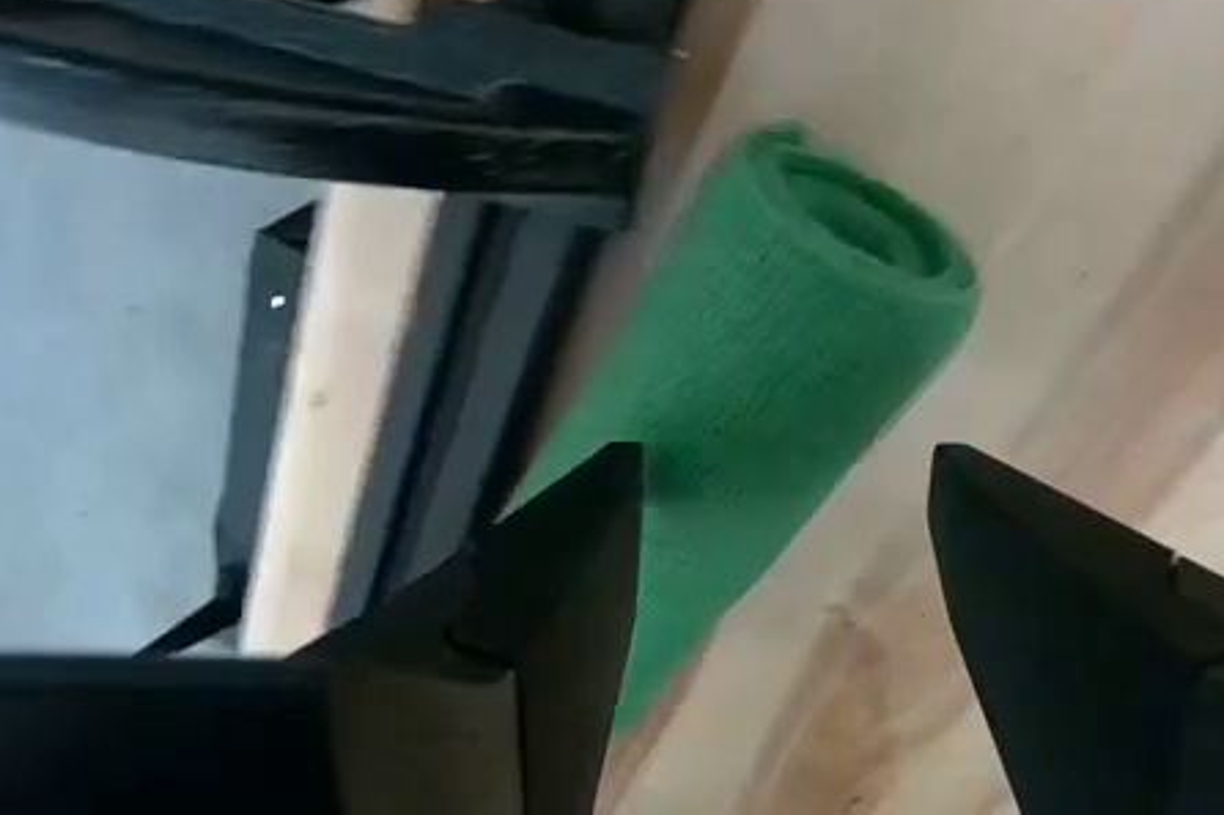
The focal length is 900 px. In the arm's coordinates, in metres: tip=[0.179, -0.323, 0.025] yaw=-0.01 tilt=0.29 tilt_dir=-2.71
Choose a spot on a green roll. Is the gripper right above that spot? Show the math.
Green roll: pixel (797, 325)
Spot straight below the gripper: (789, 476)
Error right in the picture ≈ 0.001 m
Error up in the picture ≈ 0.021 m
Picture right, in the arm's axes = (cos(yaw), sin(yaw)) = (cos(-0.01), sin(-0.01)) = (1.000, -0.010)
Picture up, in the arm's axes = (-sin(yaw), cos(yaw)) = (0.010, 1.000)
Move = error right × picture right + error up × picture up = 0.001 × (1.000, -0.010) + 0.021 × (0.010, 1.000) = (0.001, 0.021) m
Target = tip + move = (0.179, -0.323) + (0.001, 0.021) = (0.180, -0.302) m
Distance to move = √(0.001² + 0.021²) = 0.021 m
Lined up (within 0.02 m)? 0.021 ≥ 0.02, so no
